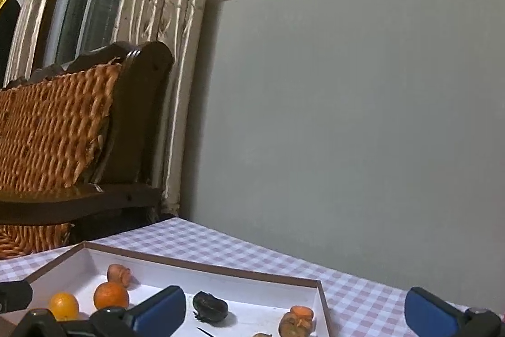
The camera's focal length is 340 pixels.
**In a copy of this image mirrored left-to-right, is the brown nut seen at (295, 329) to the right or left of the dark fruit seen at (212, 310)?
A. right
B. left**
B

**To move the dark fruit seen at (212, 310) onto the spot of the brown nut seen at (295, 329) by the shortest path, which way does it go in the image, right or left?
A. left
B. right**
B

